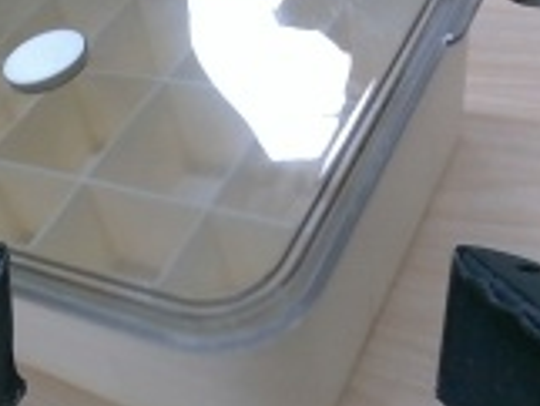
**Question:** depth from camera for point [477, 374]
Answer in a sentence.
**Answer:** The camera is 0.095 m from point [477, 374].

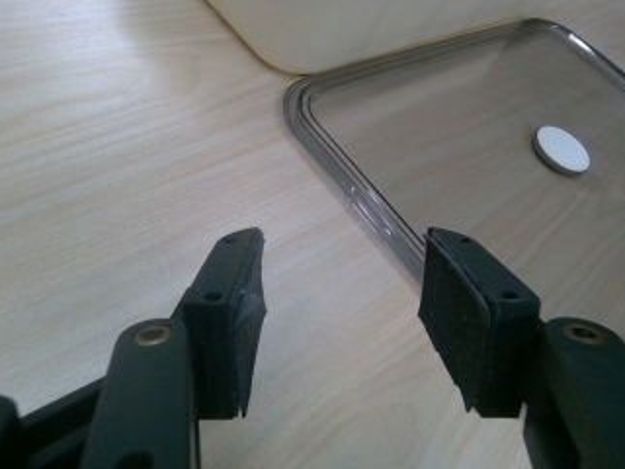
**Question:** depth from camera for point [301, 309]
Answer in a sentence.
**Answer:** The camera is 0.157 m from point [301, 309].

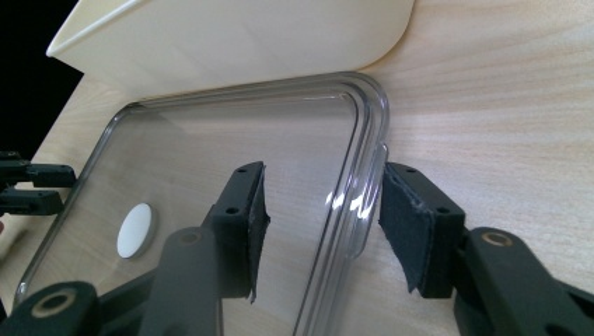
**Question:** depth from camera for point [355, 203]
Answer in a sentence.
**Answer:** The camera is 0.121 m from point [355, 203].

